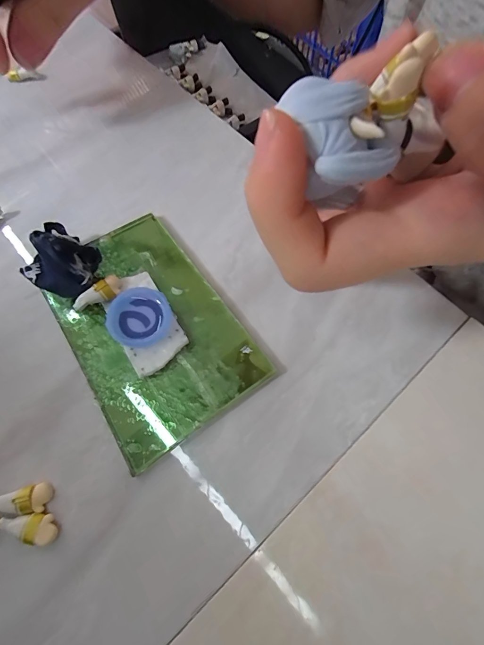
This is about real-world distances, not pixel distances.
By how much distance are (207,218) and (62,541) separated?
15.2cm

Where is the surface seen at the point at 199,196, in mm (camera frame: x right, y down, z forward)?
(-23, -67, 180)

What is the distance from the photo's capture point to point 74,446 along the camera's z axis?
0.14 meters

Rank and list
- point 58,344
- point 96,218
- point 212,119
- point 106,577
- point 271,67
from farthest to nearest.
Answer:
point 271,67 > point 212,119 > point 96,218 > point 58,344 > point 106,577

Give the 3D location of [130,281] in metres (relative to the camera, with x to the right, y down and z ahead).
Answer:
(-0.051, -0.019, 0.154)

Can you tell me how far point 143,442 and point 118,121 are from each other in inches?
7.14

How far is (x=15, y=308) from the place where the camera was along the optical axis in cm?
15.7

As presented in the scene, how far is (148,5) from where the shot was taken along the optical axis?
211 mm

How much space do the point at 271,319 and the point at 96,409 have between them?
3.32 inches

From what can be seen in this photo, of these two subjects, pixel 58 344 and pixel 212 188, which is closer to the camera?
pixel 58 344

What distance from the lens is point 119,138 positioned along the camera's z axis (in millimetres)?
194

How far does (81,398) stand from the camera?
14.3 cm

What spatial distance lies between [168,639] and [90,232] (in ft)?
0.56

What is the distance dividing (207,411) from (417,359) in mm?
92

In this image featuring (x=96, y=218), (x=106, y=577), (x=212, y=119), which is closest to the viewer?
(x=106, y=577)

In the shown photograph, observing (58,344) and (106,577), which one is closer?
(106,577)

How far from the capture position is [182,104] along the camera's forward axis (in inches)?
8.04

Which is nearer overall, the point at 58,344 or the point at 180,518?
the point at 180,518

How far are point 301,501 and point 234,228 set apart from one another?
12.6 centimetres

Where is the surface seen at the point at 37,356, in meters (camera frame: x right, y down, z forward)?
(-0.090, 0.015, 0.148)

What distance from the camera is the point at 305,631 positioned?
0.362ft

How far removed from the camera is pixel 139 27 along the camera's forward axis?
21.8 centimetres

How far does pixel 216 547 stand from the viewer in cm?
12.3
